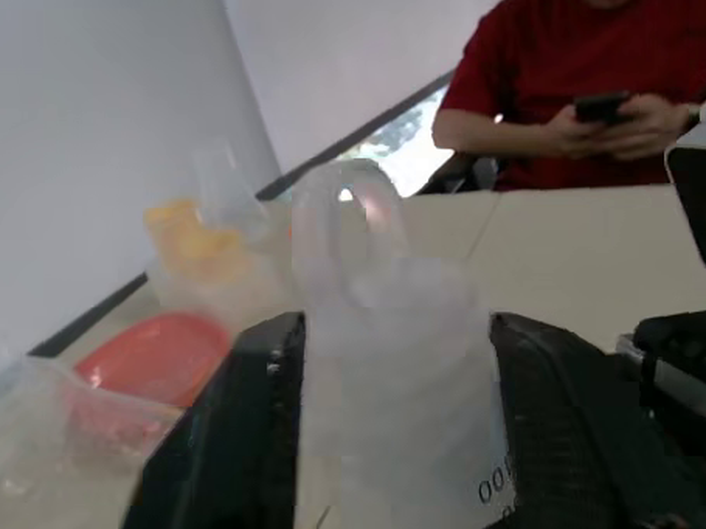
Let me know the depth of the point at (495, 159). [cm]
112.5 cm
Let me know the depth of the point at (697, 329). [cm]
14.1 cm
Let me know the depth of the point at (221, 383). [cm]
7.4 cm
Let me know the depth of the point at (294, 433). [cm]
7.8 cm
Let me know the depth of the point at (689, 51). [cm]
101.4 cm
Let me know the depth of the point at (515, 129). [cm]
106.9 cm
